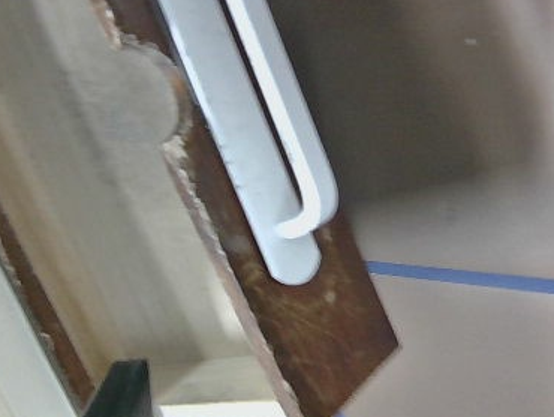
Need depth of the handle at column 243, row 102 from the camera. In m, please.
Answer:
0.269 m.
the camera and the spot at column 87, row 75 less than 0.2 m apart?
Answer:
Nope.
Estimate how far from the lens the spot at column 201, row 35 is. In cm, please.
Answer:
26.2 cm.
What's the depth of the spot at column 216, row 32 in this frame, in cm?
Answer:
26.5 cm.
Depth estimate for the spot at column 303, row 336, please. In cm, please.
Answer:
28.6 cm.
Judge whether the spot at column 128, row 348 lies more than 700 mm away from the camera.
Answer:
Nope.
